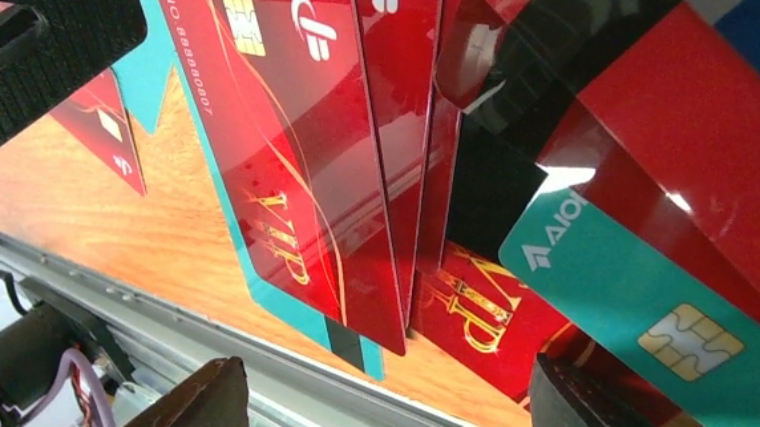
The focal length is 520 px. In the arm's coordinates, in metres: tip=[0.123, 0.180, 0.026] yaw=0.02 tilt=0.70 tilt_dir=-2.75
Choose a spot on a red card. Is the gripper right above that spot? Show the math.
Red card: pixel (263, 29)
Where the gripper would land: (443, 322)
Offset right in the image ≈ -0.040 m
Offset up in the image ≈ 0.052 m
Image right, in the arm's axes = (cos(yaw), sin(yaw)) = (cos(0.02), sin(0.02)) = (1.000, 0.020)
Image up, in the arm's axes = (-sin(yaw), cos(yaw)) = (-0.020, 1.000)
Move = offset right × image right + offset up × image up = -0.040 × (1.000, 0.020) + 0.052 × (-0.020, 1.000) = (-0.041, 0.051) m
New position = tip + move = (0.123, 0.180) + (-0.041, 0.051) = (0.082, 0.231) m
Length of the move = √((-0.041)² + 0.051²) = 0.065 m
Lined up (within 0.02 m)? 0.065 ≥ 0.02, so no
